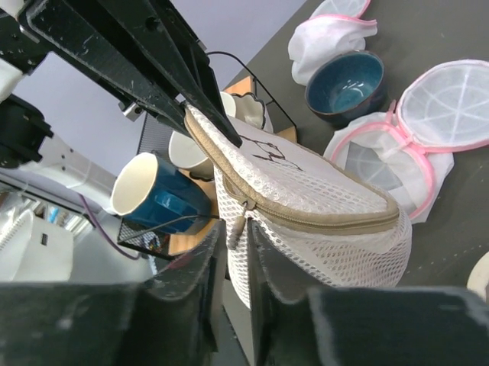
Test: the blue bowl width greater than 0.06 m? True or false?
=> True.
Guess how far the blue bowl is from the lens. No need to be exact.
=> 0.57 m.
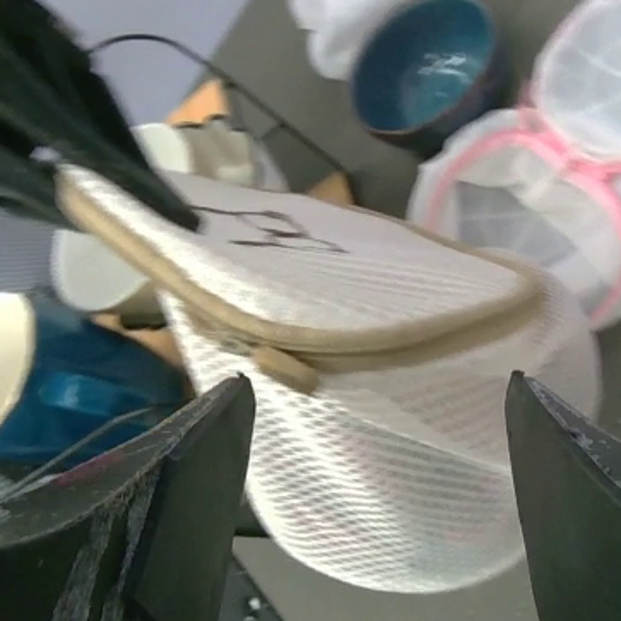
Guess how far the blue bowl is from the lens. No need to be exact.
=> 0.60 m.
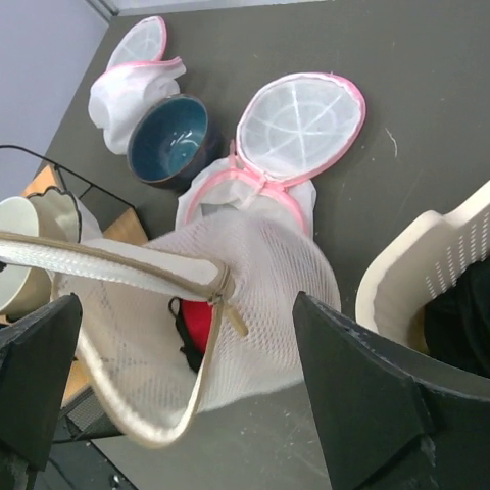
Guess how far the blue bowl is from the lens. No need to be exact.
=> 0.62 m.
